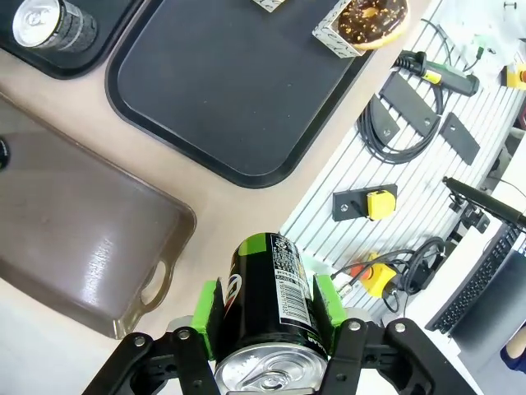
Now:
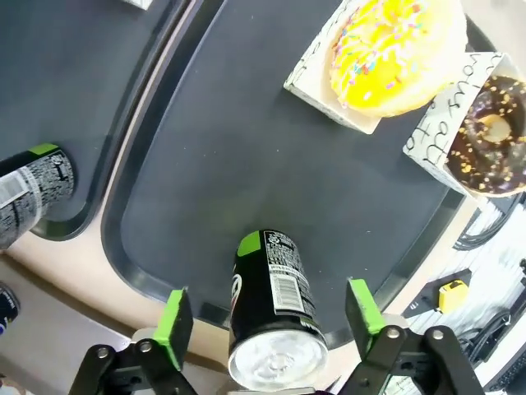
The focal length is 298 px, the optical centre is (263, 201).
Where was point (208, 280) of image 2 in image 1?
[175, 111]
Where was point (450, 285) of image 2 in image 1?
[377, 192]
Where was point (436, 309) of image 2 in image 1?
[366, 217]
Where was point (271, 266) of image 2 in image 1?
moved
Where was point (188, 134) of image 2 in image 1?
[178, 10]
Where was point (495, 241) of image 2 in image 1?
[419, 164]
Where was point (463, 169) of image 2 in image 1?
[346, 31]
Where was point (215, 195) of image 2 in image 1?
[189, 47]
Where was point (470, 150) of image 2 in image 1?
[350, 21]
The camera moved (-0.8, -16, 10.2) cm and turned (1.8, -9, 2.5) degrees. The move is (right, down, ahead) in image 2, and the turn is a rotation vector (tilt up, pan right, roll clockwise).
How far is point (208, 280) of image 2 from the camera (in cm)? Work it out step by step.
In image 1: (175, 111)
Lens distortion: too large to triangulate
Depth ~ 24.8 cm
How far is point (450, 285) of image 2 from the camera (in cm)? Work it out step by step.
In image 1: (377, 192)
Lens distortion: too large to triangulate
Depth ~ 44.1 cm
